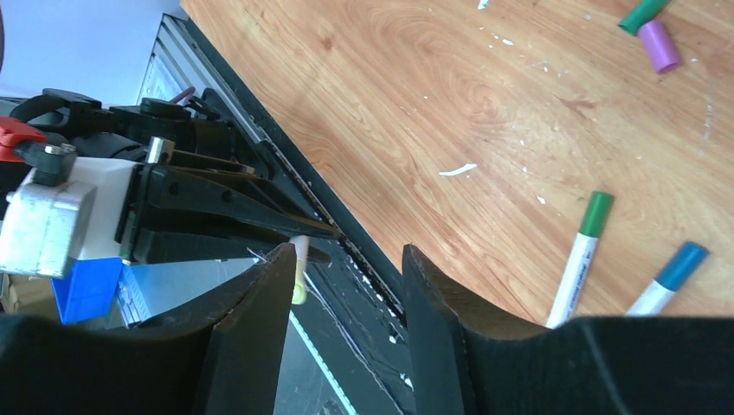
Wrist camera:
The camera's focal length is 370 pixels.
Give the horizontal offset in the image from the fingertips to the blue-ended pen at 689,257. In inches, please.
8 to the right
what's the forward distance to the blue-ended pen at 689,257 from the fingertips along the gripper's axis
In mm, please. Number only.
37
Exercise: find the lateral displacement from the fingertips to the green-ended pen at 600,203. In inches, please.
6 to the right
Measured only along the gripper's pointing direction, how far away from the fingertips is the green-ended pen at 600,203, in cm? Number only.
8
